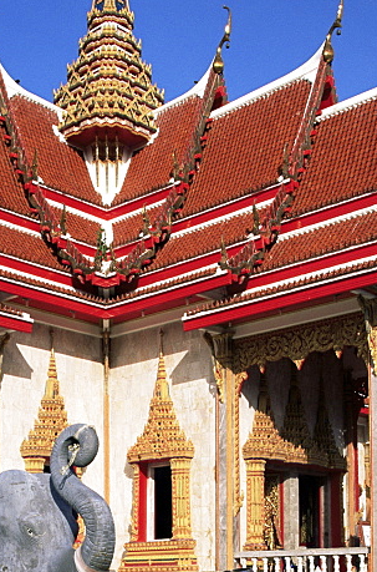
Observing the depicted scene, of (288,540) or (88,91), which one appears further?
(88,91)

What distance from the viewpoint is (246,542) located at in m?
18.0

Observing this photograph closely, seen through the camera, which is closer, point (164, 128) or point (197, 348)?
point (197, 348)

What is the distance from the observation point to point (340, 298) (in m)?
16.7

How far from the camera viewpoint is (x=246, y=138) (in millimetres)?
21408

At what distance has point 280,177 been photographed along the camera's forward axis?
1946cm

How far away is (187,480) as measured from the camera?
61.9ft

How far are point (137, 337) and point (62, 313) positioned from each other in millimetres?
1525

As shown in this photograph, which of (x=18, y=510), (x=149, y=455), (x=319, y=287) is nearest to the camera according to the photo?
(x=18, y=510)

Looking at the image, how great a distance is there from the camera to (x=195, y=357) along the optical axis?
19.2 meters

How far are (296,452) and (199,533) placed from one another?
2.09m

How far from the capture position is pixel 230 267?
707 inches

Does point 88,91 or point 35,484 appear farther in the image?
point 88,91

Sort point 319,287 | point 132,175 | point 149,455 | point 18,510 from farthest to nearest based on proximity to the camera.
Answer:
point 132,175 > point 149,455 > point 319,287 > point 18,510

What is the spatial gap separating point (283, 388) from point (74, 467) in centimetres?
1288

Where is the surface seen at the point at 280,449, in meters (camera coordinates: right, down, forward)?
(1.50, 2.66, 18.68)

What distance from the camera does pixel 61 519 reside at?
6455 mm

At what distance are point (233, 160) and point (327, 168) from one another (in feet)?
8.48

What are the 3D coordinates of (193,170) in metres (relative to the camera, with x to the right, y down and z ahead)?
(0.09, -2.22, 21.75)

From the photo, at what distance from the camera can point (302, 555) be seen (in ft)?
56.3

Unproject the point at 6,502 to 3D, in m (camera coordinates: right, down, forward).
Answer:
(-1.04, 1.24, 6.53)

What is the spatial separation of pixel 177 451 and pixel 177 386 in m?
1.11

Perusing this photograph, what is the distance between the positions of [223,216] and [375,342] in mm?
5145
